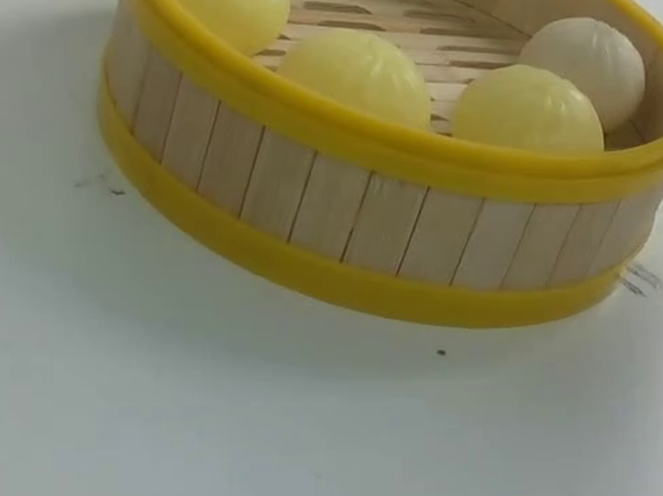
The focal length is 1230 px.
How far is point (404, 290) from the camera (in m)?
0.401
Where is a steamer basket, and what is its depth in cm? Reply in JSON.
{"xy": [427, 228], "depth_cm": 38.7}
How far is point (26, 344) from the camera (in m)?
0.347
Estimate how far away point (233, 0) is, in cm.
44.3
